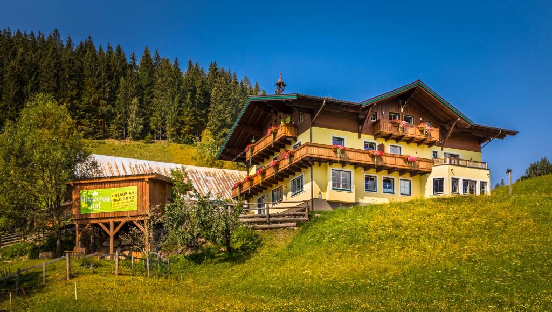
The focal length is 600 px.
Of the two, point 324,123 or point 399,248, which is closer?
point 399,248

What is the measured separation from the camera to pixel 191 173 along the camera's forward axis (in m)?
61.8

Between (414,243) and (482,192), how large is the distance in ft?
63.7

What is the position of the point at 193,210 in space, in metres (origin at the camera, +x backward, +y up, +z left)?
(-38.53, -3.51, 5.34)

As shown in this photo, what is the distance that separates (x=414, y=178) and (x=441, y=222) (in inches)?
596

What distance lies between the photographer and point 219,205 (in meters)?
39.5

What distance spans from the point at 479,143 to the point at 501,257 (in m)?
28.6

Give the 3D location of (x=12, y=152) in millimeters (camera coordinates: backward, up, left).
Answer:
(-44406, 281, 19593)

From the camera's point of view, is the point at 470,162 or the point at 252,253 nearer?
the point at 252,253

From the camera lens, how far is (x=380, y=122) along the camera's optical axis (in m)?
50.2

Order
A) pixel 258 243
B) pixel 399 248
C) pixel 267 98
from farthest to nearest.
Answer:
1. pixel 267 98
2. pixel 258 243
3. pixel 399 248

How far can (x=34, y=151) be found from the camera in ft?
145

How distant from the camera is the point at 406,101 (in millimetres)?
52000

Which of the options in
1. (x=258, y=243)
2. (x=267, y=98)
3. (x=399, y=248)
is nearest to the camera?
(x=399, y=248)

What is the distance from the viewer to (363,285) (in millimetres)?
28219

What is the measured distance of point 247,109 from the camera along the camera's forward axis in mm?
53844

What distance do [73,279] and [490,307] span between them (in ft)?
69.0

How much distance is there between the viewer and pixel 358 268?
31375mm

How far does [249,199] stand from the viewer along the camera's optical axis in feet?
193

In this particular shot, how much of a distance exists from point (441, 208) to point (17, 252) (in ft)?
103

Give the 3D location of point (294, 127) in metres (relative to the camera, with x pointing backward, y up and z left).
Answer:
(-50.28, 2.36, -1.52)

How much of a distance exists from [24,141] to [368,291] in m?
30.1

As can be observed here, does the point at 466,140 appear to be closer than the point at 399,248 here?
No
